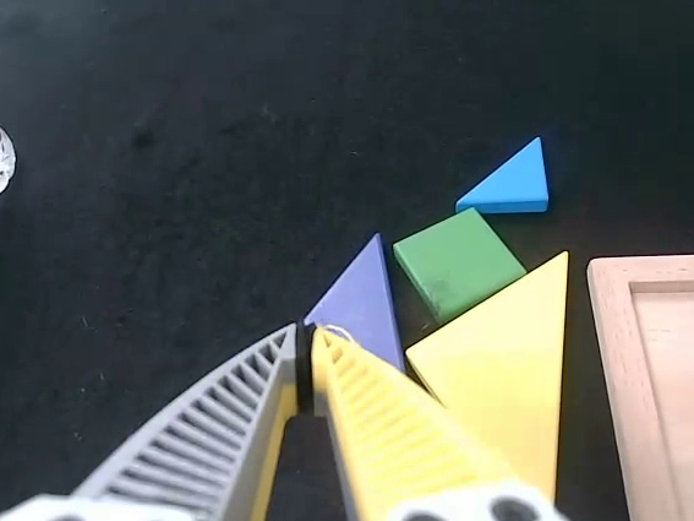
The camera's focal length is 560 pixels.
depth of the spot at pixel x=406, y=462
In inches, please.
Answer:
approximately 3.5 in
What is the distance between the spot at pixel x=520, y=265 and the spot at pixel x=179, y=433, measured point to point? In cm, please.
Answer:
approximately 13.7 cm
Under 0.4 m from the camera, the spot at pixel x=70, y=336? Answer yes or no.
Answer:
yes
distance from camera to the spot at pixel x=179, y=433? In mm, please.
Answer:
approximately 95 mm
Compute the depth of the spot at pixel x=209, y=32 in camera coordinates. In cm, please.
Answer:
approximately 31.0 cm
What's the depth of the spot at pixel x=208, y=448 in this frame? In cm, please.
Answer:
approximately 9.2 cm
